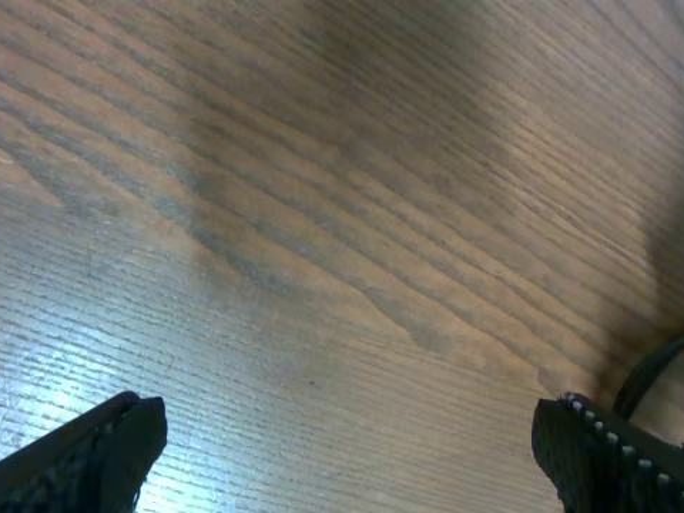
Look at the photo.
**Which is the closer of the two, point column 634, row 74 or point column 344, row 33?**
Point column 344, row 33.

**For point column 602, row 287 and point column 137, row 356, which is farther from the camera?**
Point column 602, row 287.

**Please tell me the depth of point column 379, row 396 as seen from the camera. [mm] Roughly is fine. Say it as you would aloud.**
Two hundred twenty-four millimetres.

**From this vantage point, how far off is point column 339, row 385, in mm? Roughly is fine. Say it as you would aloud.**
Two hundred eighteen millimetres.

**How far off is point column 137, row 356 from point column 602, row 287, in mm? Roughly is fine. Say it as you would aloud.**
Two hundred forty-two millimetres.

**Give the 3D distance separating point column 379, row 396 and point column 339, row 385. [mm] Roughly is fine. Say it as you would aloud.**
Twenty-two millimetres.

**depth of point column 30, row 171
[mm] Roughly is fine. Say it as you would aloud.**
One hundred seventy-seven millimetres.

